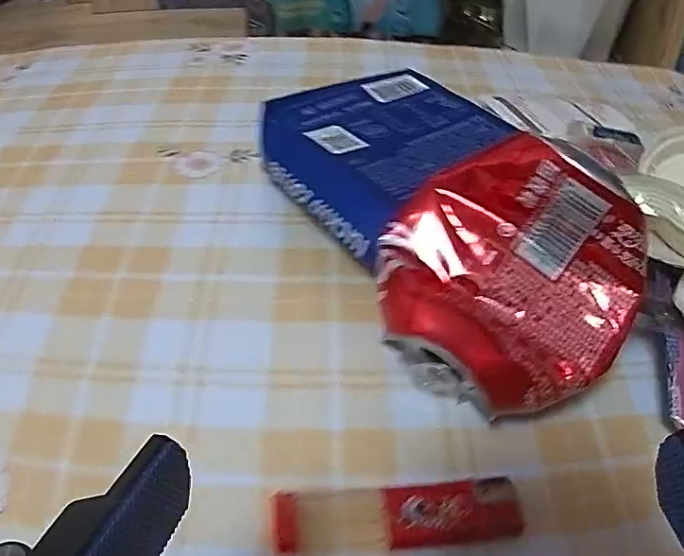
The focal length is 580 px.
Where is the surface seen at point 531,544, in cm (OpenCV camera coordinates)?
(6.4, 9.4, 18.1)

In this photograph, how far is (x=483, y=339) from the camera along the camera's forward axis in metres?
0.19

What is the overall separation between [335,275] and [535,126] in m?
0.19

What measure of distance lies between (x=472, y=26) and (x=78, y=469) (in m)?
0.62

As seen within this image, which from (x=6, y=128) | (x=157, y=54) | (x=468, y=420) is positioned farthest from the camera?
(x=157, y=54)

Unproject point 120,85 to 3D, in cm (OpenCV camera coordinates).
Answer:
(-18.2, -15.2, 42.7)

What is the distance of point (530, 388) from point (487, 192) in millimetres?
76

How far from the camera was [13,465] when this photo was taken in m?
0.20

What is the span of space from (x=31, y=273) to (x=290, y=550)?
0.19 metres

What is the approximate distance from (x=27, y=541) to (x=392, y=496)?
135mm

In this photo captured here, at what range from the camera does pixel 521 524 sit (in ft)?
0.61

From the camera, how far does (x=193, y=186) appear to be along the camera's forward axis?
32.8 centimetres

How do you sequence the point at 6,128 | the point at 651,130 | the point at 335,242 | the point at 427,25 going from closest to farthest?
the point at 335,242 → the point at 6,128 → the point at 651,130 → the point at 427,25

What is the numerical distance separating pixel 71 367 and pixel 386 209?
0.15 meters

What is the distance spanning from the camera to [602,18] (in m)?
0.52

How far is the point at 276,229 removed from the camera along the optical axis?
30.2cm

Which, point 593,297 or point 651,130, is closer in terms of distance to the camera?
point 593,297

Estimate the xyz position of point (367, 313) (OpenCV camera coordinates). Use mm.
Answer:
(11, 16, 261)

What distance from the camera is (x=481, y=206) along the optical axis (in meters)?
0.22

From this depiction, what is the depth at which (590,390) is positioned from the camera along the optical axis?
0.23 meters

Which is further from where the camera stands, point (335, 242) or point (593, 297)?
point (335, 242)

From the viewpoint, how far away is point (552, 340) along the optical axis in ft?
0.67
